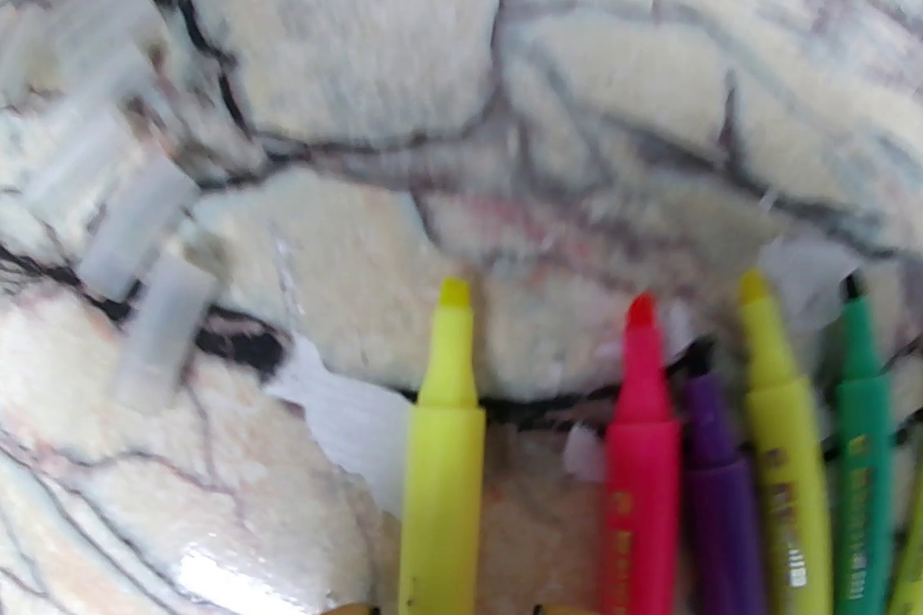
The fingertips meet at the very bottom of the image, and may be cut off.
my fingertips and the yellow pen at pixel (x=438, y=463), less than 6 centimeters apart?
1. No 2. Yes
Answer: 2
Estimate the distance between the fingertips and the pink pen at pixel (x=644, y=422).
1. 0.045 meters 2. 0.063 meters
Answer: 1
